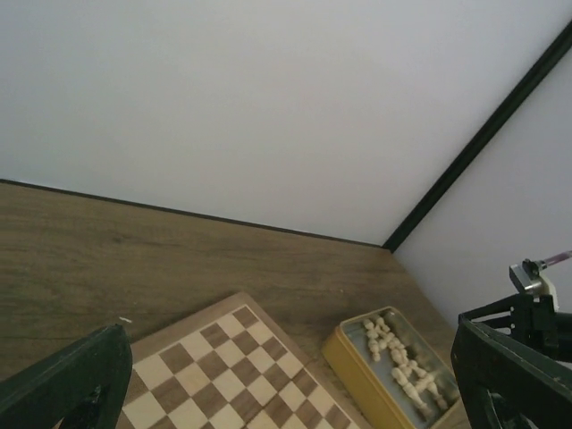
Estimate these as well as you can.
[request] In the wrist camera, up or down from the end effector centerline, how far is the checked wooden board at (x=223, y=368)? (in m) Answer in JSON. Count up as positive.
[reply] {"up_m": -0.27}
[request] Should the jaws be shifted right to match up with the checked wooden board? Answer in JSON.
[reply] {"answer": false}
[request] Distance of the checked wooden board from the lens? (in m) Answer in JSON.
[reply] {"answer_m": 0.41}
